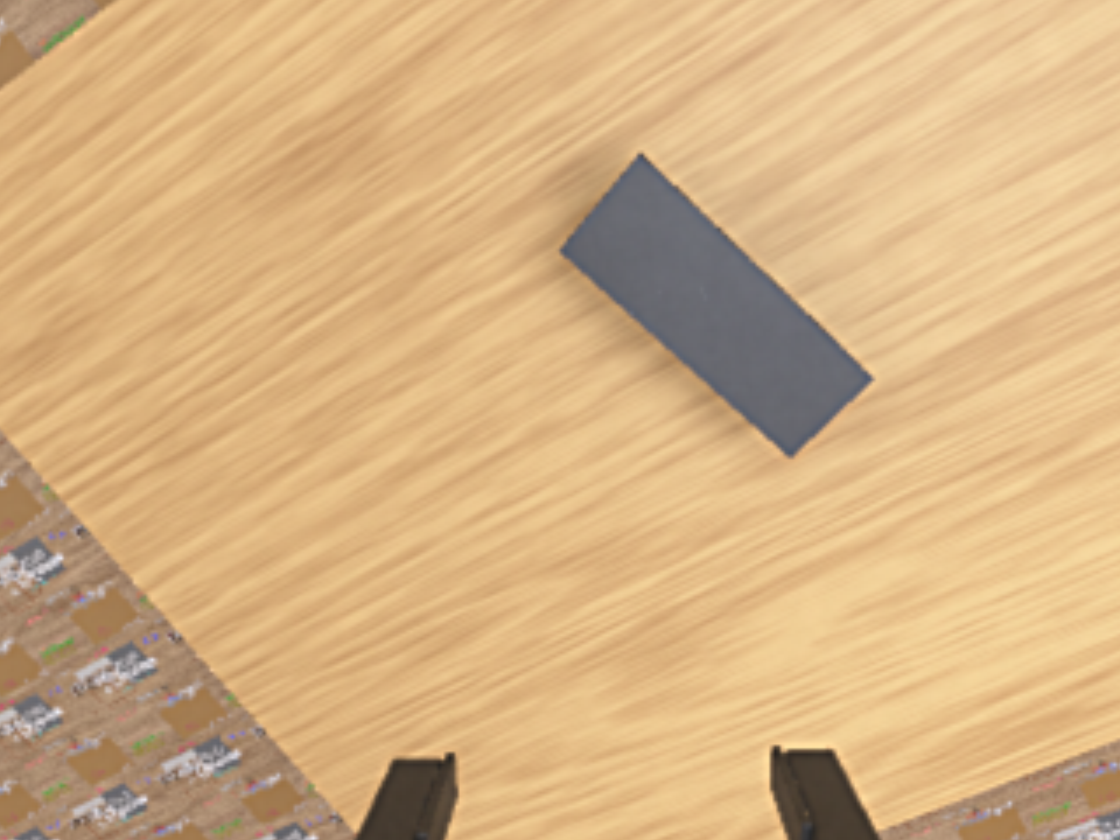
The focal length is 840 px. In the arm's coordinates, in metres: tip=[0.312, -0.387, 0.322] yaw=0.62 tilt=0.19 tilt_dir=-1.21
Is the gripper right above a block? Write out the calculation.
Block: at (715, 309)
Going straight down, the gripper lands at: (634, 364)
Offset right in the image: about 0.040 m
Offset up in the image: about 0.038 m
Image right, in the arm's axes = (cos(yaw), sin(yaw)) = (cos(0.62), sin(0.62)) = (0.814, 0.581)
Image up, in the arm's axes = (-sin(yaw), cos(yaw)) = (-0.581, 0.814)
Move = offset right * image right + offset up * image up = 0.040 * (0.814, 0.581) + 0.038 * (-0.581, 0.814) = (0.010, 0.054) m
Target = tip + move = (0.312, -0.387) + (0.010, 0.054) = (0.322, -0.333) m
Distance to move = sqrt(0.010^2 + 0.054^2) = 0.055 m
Lined up (within 0.02 m)? 0.055 >= 0.02, so no
